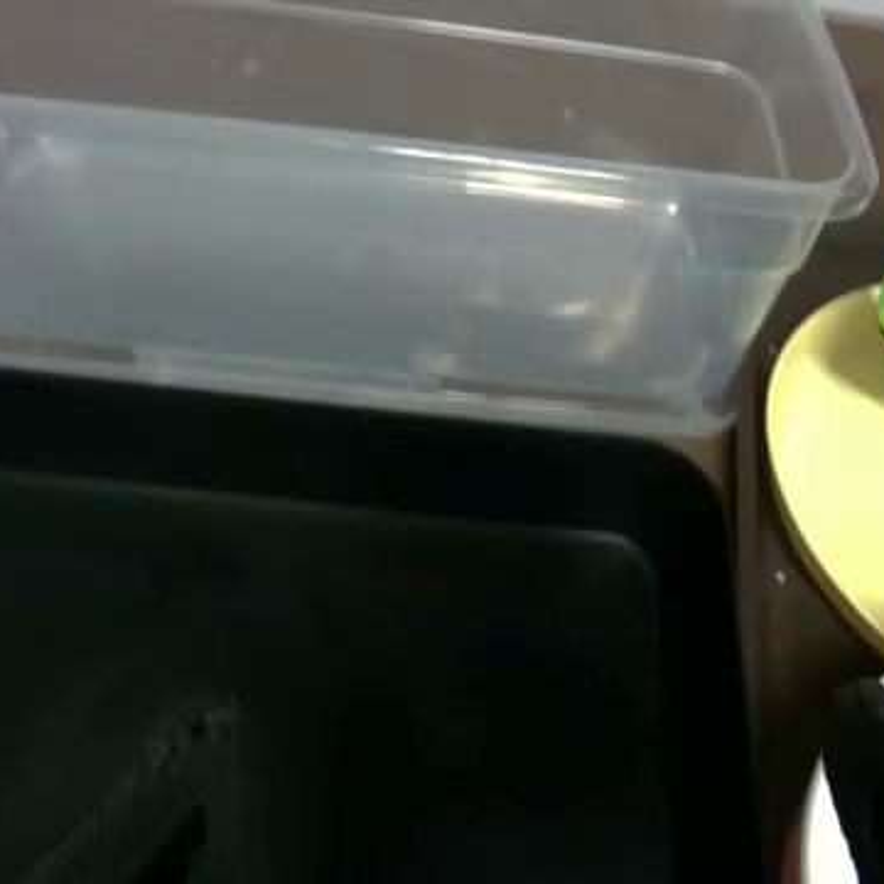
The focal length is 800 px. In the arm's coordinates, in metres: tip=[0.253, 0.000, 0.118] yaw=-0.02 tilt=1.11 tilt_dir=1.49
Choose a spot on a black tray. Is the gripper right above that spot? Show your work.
Black tray: at (52, 553)
Where the gripper would land: below the picture
Error right in the picture ≈ -0.122 m
Error up in the picture ≈ 0.082 m
Picture right, in the arm's axes = (cos(yaw), sin(yaw)) = (cos(-0.02), sin(-0.02)) = (1.000, -0.020)
Picture up, in the arm's axes = (-sin(yaw), cos(yaw)) = (0.020, 1.000)
Move = error right × picture right + error up × picture up = -0.122 × (1.000, -0.020) + 0.082 × (0.020, 1.000) = (-0.120, 0.084) m
Target = tip + move = (0.253, 0.000) + (-0.120, 0.084) = (0.133, 0.084) m
Distance to move = √((-0.120)² + 0.084²) = 0.146 m
Lined up (within 0.02 m)? 0.146 ≥ 0.02, so no
